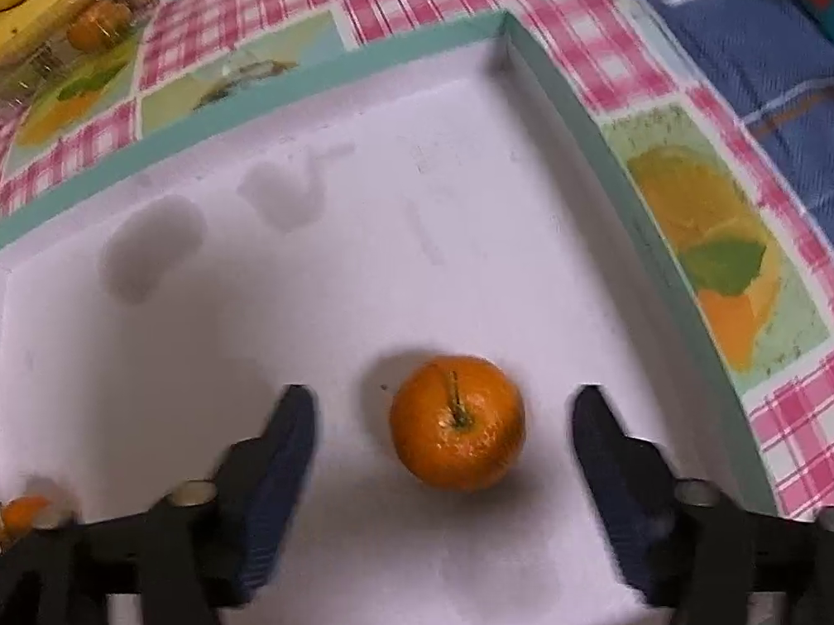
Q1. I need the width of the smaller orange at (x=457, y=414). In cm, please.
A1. 3.5

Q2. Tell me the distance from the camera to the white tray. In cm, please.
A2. 18.3

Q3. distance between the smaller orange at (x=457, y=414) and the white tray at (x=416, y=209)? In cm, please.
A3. 8.5

